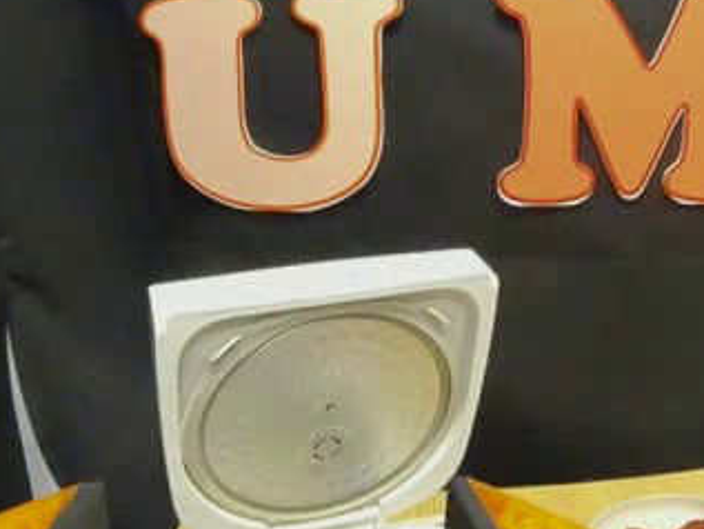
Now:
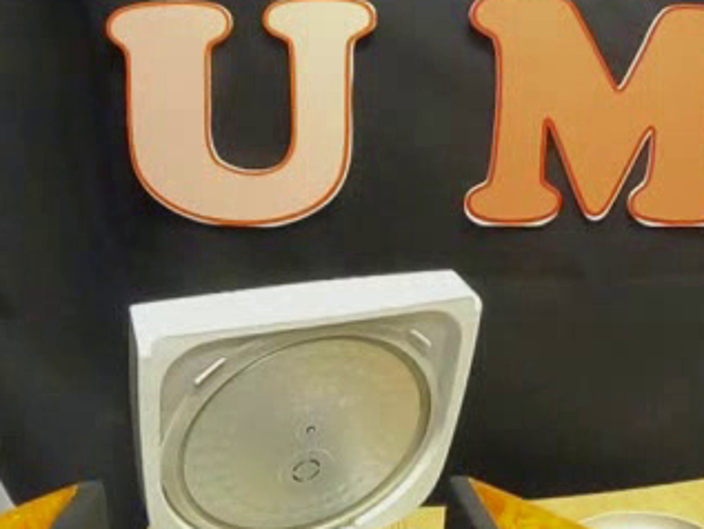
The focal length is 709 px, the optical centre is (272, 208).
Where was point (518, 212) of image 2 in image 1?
[552, 192]
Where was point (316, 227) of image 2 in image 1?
[351, 211]
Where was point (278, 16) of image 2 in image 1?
[306, 4]
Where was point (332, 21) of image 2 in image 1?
[359, 6]
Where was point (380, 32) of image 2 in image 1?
[408, 16]
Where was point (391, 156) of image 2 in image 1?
[424, 139]
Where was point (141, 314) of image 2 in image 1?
[157, 294]
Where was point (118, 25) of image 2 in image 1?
[151, 18]
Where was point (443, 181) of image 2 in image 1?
[476, 162]
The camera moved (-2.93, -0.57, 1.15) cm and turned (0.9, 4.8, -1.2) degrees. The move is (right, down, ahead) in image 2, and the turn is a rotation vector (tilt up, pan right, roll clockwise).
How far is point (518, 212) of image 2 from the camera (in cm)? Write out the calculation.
In image 1: (552, 192)
Lens distortion: too large to triangulate
Depth: about 81.3 cm
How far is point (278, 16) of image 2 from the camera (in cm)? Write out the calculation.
In image 1: (306, 4)
Lens distortion: too large to triangulate
Depth: about 82.3 cm
